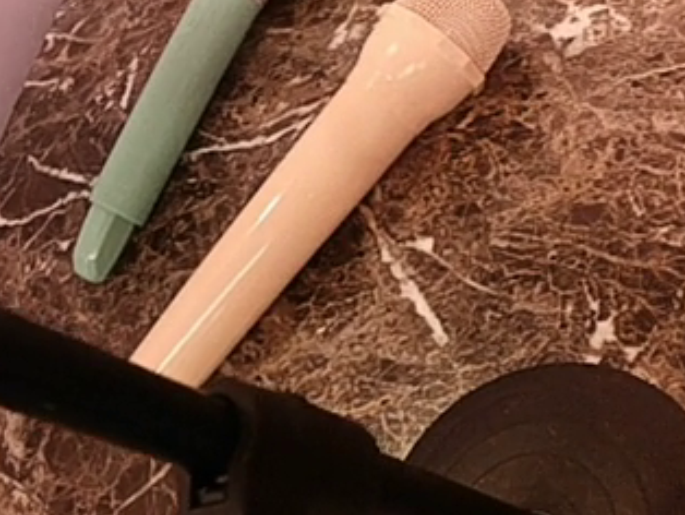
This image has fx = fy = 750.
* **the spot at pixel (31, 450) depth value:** 35.3 cm.
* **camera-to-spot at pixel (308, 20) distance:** 37.2 cm.
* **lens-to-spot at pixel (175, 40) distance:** 36.6 cm.
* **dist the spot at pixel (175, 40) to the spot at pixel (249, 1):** 4.3 cm.
